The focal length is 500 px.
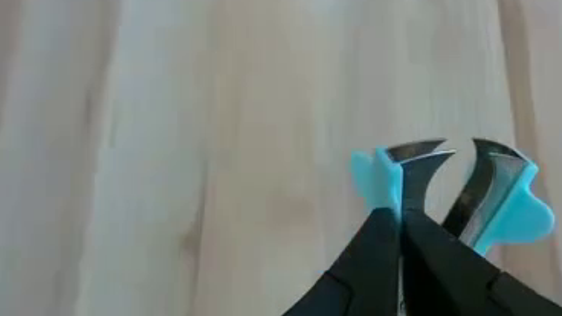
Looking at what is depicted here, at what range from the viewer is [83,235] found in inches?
8.40

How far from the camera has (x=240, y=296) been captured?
0.20 m

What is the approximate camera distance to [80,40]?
24.2 cm

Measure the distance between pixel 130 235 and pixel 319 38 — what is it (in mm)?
116

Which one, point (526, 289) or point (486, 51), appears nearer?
point (526, 289)

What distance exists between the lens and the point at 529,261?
0.609ft

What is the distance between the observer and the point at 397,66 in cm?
21.8

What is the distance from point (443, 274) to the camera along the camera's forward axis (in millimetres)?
72

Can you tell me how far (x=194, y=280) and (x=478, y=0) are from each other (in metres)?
0.18

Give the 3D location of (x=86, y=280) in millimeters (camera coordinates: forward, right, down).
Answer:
(208, -74, 47)

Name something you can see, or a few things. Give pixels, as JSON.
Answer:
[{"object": "teal staple remover", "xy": [516, 209]}]

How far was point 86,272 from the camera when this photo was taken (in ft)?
0.68

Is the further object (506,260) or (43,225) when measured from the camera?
(43,225)

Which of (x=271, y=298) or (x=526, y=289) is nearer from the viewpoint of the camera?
(x=526, y=289)

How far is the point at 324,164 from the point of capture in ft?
0.69

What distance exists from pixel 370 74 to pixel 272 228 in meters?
0.08

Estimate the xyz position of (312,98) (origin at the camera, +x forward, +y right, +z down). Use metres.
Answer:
(0.219, 0.014, -0.026)

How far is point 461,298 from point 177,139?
0.17 metres
